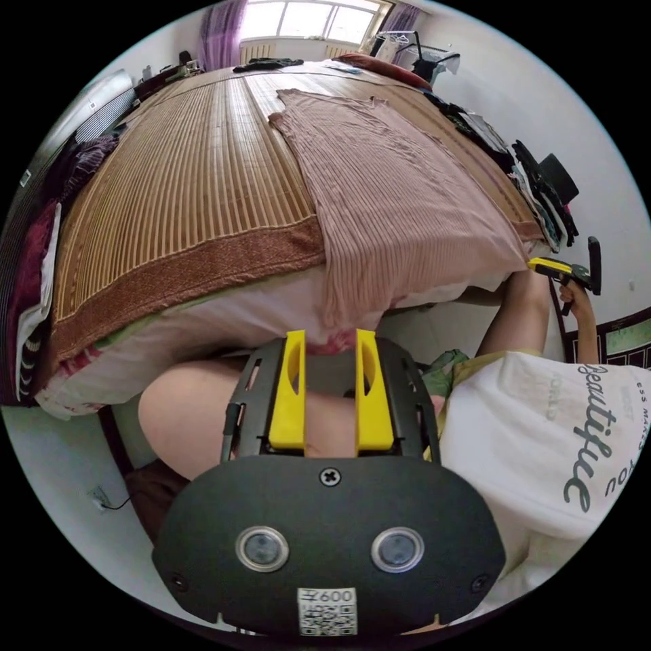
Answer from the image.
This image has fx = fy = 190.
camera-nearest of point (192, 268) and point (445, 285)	point (192, 268)
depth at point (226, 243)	22.8 centimeters
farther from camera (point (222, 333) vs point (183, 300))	point (222, 333)
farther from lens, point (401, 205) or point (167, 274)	point (401, 205)
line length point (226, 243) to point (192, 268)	5.9 centimeters
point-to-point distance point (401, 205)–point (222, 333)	37.6 centimeters
